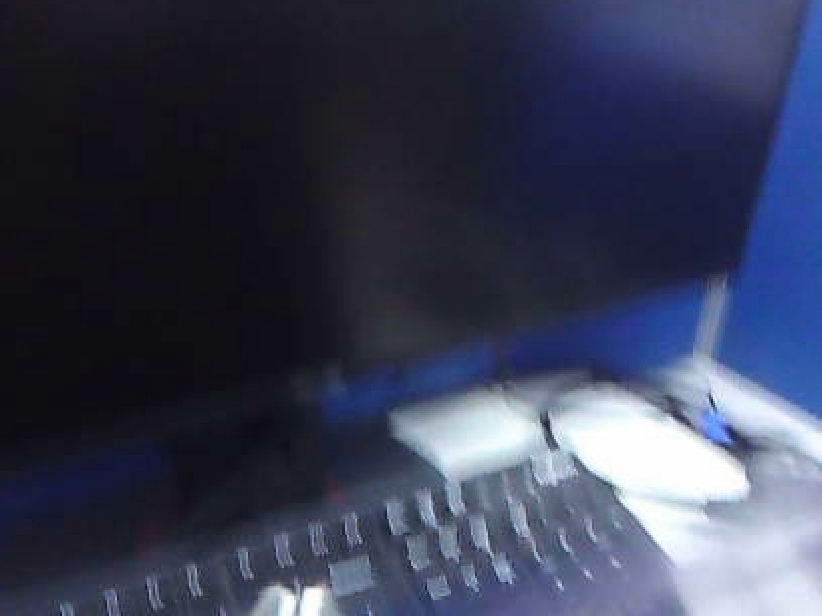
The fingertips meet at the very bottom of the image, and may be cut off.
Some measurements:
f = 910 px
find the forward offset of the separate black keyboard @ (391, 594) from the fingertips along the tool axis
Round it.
0.25 meters
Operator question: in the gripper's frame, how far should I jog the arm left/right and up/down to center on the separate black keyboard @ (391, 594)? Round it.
right 0.01 meters; down 0.30 meters
